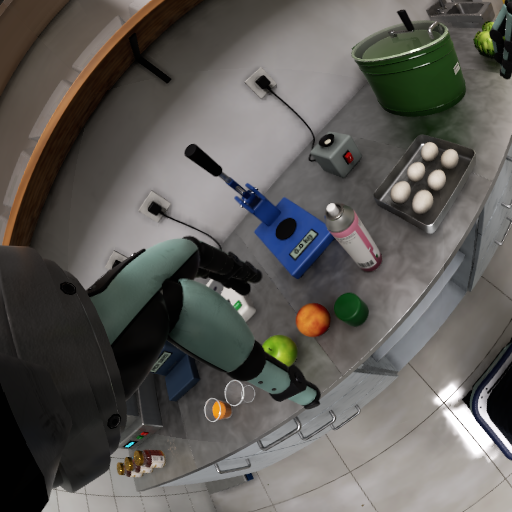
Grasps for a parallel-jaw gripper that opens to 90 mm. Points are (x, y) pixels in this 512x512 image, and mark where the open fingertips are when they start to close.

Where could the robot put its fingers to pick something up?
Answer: [[403, 183], [432, 168]]

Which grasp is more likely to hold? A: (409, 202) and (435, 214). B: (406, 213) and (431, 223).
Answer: A

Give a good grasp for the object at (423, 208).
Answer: [[407, 204], [440, 209]]

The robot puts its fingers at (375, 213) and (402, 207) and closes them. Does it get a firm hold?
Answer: No

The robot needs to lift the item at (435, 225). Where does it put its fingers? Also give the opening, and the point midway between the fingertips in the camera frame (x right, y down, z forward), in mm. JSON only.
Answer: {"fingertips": [[439, 209], [451, 221]], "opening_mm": 39, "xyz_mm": [382, -82, 372]}

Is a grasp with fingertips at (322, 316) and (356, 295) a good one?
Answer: No

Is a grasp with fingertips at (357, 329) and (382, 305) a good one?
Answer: No

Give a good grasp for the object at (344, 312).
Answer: [[341, 326], [364, 295]]

